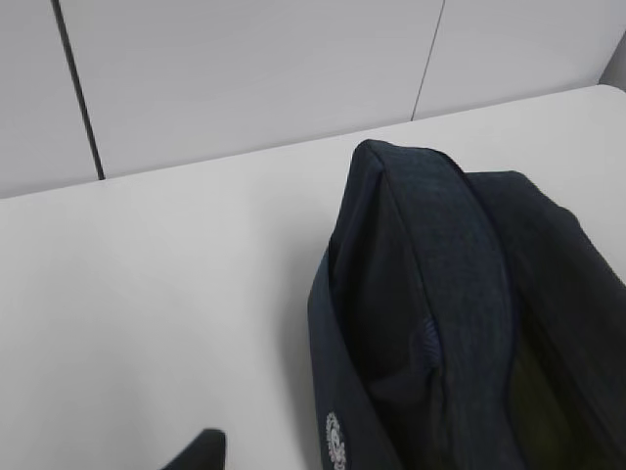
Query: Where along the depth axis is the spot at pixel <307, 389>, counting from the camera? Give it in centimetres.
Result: 36.0 centimetres or so.
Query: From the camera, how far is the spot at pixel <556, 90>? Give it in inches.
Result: 29.3 inches or so.
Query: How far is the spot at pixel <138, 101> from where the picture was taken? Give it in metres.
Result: It's roughly 0.432 metres from the lens.
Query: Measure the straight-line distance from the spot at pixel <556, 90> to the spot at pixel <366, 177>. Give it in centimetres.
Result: approx 61.2 centimetres
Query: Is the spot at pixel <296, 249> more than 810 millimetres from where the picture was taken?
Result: no
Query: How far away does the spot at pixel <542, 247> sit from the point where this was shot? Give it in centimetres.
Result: It's about 26.5 centimetres away.
